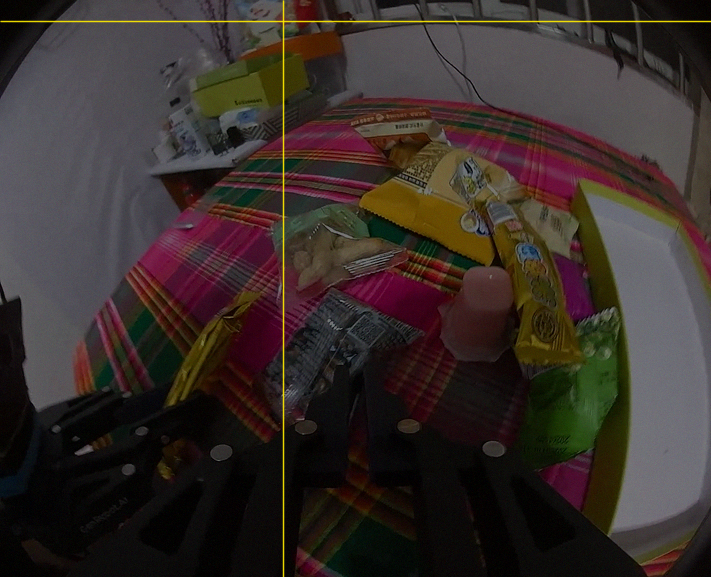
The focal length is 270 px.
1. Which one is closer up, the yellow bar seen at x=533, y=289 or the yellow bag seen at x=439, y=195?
the yellow bar
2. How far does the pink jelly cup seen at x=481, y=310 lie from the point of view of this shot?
11.4cm
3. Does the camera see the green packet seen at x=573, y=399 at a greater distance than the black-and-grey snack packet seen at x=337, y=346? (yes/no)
no
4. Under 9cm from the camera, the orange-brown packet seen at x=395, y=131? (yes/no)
no
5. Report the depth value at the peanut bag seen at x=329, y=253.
16.5cm
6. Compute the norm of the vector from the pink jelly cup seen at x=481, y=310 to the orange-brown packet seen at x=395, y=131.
16.6cm
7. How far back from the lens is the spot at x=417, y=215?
17.0cm
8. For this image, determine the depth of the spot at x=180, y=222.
31.9cm
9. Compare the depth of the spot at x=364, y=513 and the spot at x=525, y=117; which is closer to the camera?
the spot at x=364, y=513
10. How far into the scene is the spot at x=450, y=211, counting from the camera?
16.0cm
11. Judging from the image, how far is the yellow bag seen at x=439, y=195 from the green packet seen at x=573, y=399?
13.9cm
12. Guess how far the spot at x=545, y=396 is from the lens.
9.3cm
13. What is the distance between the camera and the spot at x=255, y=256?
22.8cm
